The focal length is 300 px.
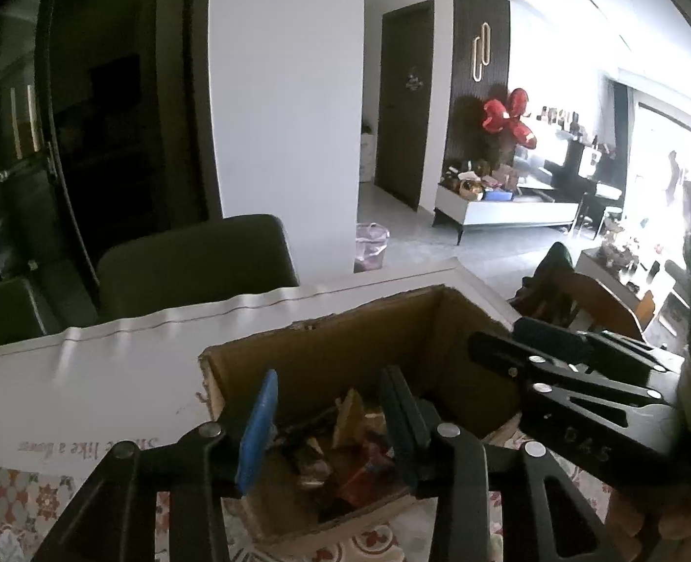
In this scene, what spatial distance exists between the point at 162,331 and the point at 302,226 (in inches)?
38.32

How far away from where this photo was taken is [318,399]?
0.28 m

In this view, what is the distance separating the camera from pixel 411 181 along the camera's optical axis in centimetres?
281.2

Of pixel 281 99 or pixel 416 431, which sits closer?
pixel 416 431

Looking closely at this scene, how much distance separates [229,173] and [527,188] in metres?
2.85

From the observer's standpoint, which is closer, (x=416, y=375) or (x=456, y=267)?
(x=416, y=375)

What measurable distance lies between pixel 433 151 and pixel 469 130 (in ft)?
1.25

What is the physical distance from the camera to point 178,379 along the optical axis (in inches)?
13.49

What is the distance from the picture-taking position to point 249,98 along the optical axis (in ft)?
3.04

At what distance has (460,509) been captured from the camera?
0.155ft

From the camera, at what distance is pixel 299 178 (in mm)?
1192

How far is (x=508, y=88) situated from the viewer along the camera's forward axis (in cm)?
200.8

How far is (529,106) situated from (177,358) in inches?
125.83

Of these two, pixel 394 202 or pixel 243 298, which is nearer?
pixel 243 298

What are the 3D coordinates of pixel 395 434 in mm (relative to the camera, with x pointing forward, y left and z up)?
(88, -17, -49)

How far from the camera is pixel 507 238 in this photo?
8.279 feet

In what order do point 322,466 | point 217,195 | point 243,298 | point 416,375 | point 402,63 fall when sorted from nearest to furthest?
point 322,466
point 416,375
point 243,298
point 217,195
point 402,63

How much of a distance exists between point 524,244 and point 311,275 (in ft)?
6.98

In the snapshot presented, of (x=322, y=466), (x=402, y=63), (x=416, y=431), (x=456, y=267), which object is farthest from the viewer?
(x=402, y=63)

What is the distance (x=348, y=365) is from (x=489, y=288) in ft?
1.29

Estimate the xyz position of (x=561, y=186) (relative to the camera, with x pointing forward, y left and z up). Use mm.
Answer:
(2758, -2566, 1146)

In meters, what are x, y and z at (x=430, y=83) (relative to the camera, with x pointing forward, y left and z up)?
(2.148, -0.763, 1.728)

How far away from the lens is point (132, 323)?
16.45 inches
